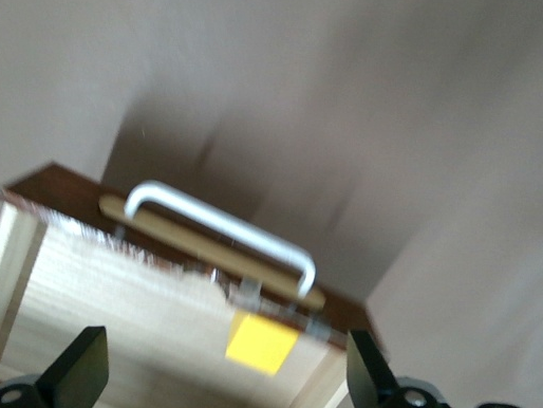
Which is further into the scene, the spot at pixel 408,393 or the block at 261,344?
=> block at 261,344
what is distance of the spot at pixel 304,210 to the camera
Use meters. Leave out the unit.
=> 0.479
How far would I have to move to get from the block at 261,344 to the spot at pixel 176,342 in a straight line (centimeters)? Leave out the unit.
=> 10.7
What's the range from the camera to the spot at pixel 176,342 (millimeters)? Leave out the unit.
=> 413
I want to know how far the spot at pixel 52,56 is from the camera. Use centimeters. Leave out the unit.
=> 41.0
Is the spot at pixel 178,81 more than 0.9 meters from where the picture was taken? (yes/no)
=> no
